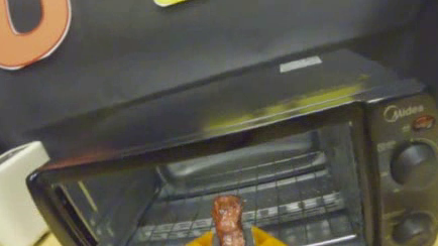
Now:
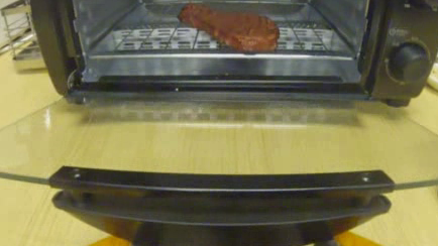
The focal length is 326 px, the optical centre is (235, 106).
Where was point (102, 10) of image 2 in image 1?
[122, 219]
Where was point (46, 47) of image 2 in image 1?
out of view
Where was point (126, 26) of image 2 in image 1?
[151, 221]
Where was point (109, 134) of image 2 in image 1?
out of view
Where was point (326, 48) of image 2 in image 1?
[333, 229]
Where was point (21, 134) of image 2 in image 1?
out of view
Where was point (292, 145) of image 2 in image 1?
out of view
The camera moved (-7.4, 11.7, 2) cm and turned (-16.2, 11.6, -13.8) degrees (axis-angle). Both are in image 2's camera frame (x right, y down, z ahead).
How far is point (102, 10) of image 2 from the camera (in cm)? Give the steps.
In image 1: (122, 219)
Lens distortion: too large to triangulate
Depth by eye ≈ 28.9 cm
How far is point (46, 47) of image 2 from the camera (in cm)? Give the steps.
In image 1: out of view, so can't triangulate
Depth by eye ≈ 23.9 cm
